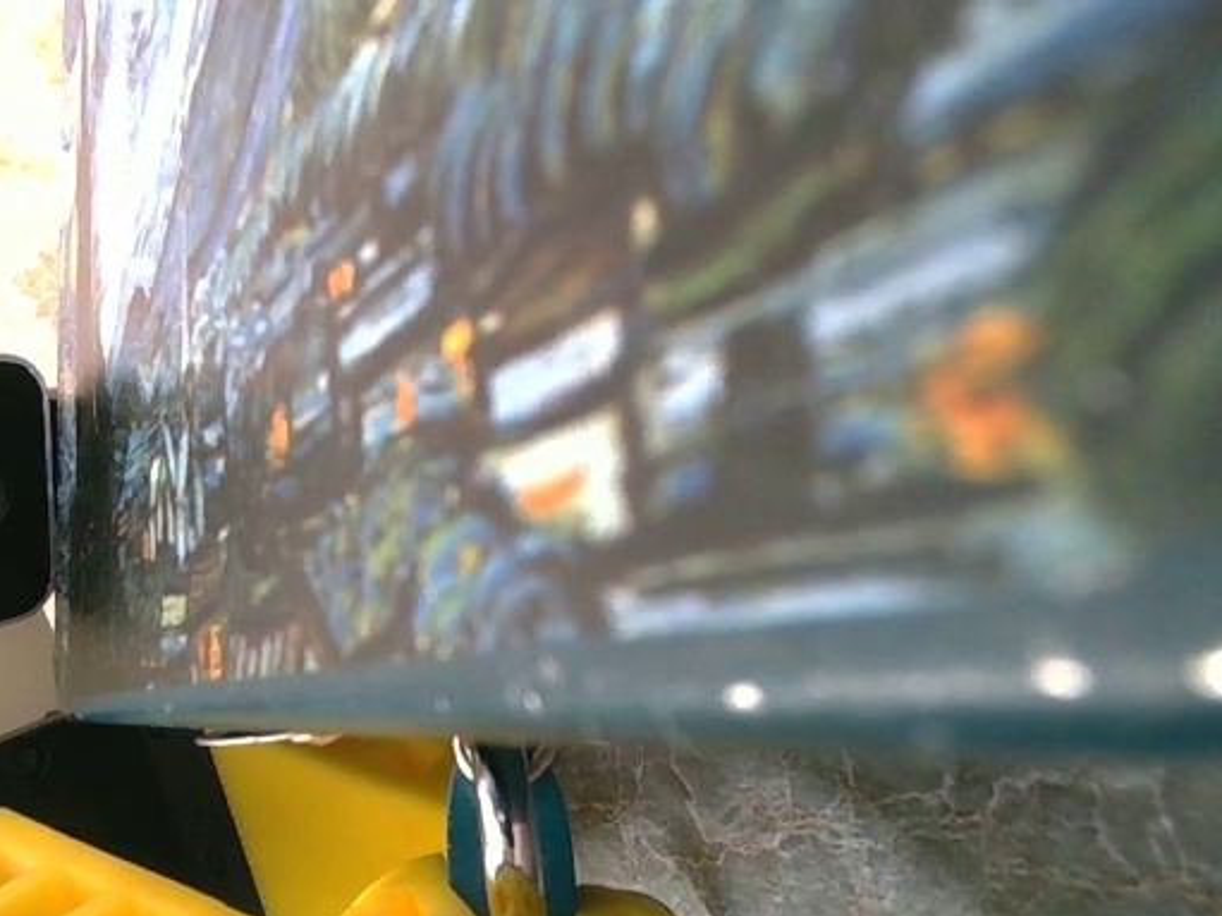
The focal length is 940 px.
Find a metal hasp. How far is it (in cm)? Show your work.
Pixel: (510, 826)
Edge pixels: (450, 869), (572, 869)
Span in the image = 572 - 450 = 122 px
Real span ≈ 1.1 cm
Distance from the camera = focal length * real span / span in the image = 940 * 1.1 / 122 = 8.5 cm
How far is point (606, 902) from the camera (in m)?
0.083
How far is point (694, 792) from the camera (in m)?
0.130
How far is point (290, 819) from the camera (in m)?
0.144
